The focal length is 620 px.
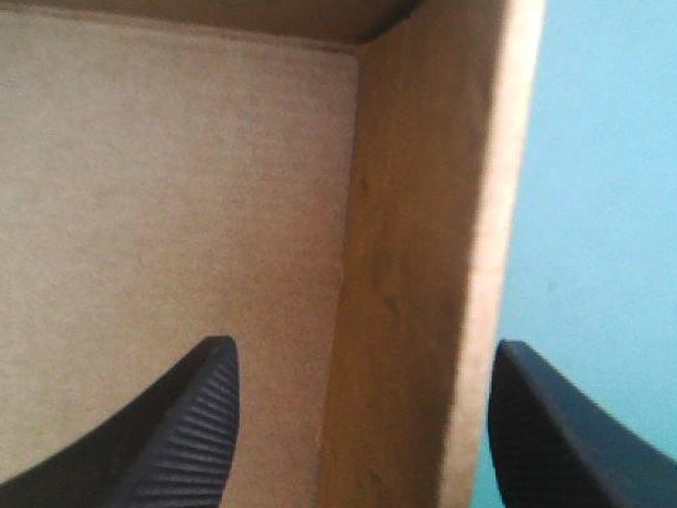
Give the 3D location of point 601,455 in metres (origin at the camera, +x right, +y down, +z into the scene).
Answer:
(0.034, 0.026, 0.081)

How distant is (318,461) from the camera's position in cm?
19.1

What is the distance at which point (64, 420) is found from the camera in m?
0.185

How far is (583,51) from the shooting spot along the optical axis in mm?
175

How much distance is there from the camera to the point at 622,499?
7.1 centimetres

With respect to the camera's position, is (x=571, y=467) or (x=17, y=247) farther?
(x=17, y=247)

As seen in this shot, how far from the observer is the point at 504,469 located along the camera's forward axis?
112 millimetres

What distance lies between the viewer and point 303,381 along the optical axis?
0.185 m

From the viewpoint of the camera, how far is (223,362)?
0.110 metres

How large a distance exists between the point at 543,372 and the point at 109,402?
0.427 ft

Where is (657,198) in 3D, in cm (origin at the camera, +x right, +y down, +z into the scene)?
(9.6, -1.7, 18.5)

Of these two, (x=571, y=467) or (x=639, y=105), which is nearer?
(x=571, y=467)

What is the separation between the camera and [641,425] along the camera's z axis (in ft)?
0.650

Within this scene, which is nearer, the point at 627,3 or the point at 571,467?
the point at 571,467

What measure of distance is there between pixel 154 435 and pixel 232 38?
0.114 metres

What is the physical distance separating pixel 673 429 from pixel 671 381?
0.62 inches

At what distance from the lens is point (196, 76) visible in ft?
0.548

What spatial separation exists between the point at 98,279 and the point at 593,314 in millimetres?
146

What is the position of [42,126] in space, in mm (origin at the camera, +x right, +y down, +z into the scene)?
(-79, -34, 169)

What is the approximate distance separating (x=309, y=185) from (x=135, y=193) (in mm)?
48

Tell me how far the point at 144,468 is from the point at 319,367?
10.9cm
